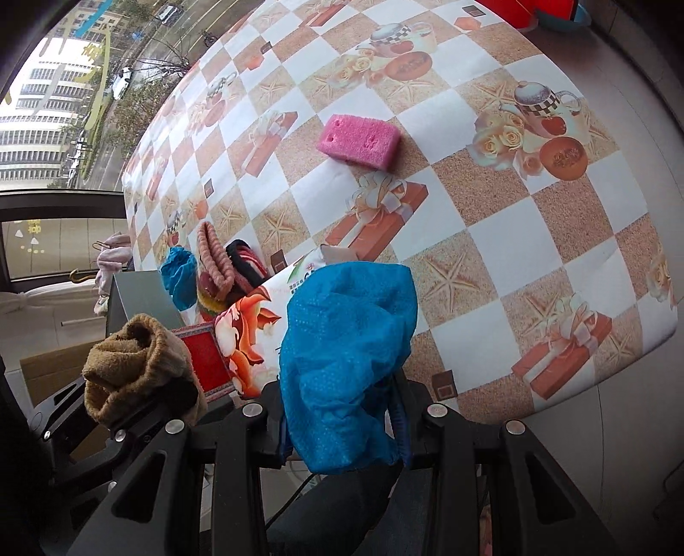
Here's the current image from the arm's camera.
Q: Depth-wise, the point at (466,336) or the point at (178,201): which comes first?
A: Going with the point at (466,336).
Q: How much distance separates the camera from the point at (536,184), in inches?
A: Somewhere near 6.4 in.
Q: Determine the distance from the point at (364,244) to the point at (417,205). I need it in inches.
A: Approximately 2.3 in.
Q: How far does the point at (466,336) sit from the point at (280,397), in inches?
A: That's roughly 6.8 in.
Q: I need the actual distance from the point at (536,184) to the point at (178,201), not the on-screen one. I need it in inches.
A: About 19.1 in apart.
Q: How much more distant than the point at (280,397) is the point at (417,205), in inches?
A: Roughly 5.0 in.
